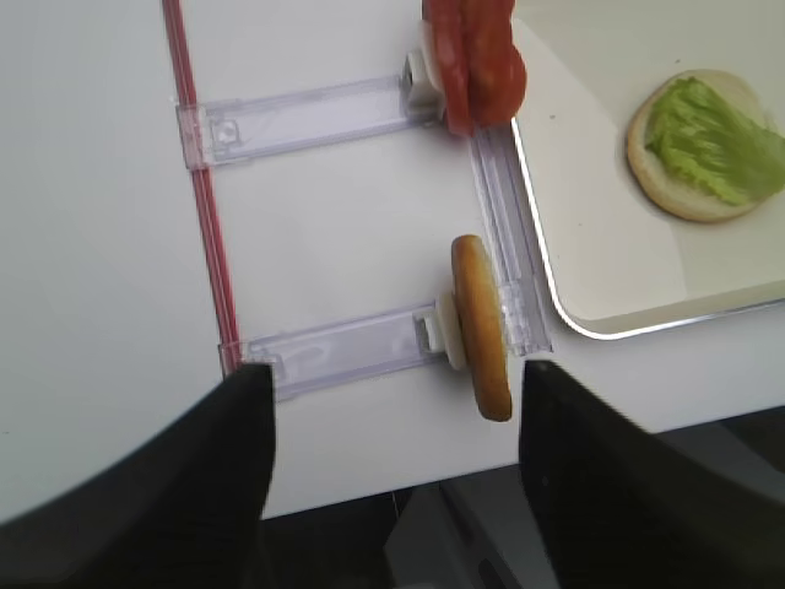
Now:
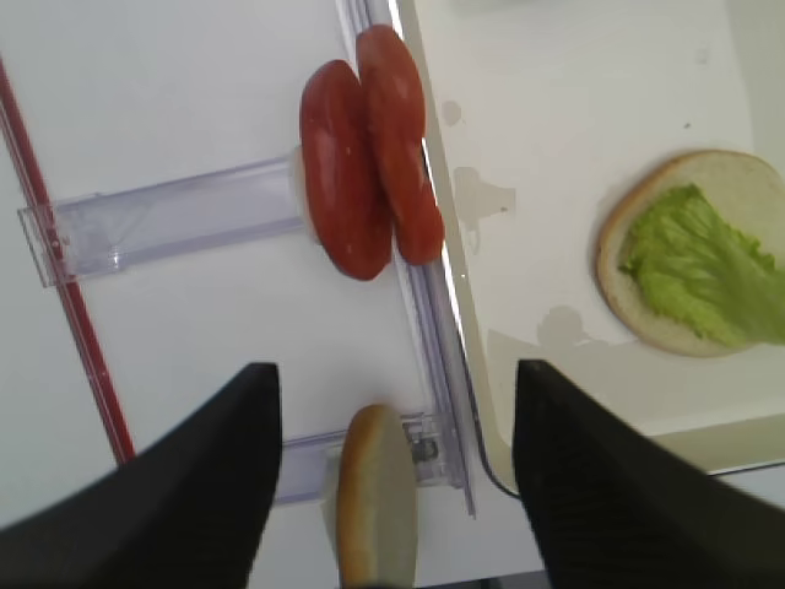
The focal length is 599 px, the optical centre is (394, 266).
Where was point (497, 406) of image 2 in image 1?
[557, 277]
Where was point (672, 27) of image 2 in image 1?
out of view
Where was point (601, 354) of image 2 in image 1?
[637, 230]
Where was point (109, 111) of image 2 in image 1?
[257, 41]
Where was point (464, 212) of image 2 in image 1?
[523, 118]
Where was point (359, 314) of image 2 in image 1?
[441, 199]
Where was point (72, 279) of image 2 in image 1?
[206, 166]
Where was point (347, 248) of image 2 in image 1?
[461, 81]
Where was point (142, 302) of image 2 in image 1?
[263, 188]
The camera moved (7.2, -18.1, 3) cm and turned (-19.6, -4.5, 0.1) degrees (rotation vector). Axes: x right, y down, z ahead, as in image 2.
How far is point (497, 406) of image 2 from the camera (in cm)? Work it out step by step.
In image 1: (557, 277)
Lens distortion: small
Without the rotation = (557, 277) rotated by (19.6, 4.5, -0.1) degrees = (620, 62)
Disparity in y = 62 - 406 = -344 px
Pixels from centre = 62 - 266 = -204 px
Depth = (focal length * move down - pixels from centre * move ahead) / disparity = (599 * (-18.1) - (-204) * 3) / (-344) = (-10841.9 - (-612)) / (-344) = -10229.9 / (-344) = 29.7 cm
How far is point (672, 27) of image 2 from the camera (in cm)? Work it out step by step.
In image 1: out of view, so can't triangulate
Depth by eye ≈ 25.6 cm
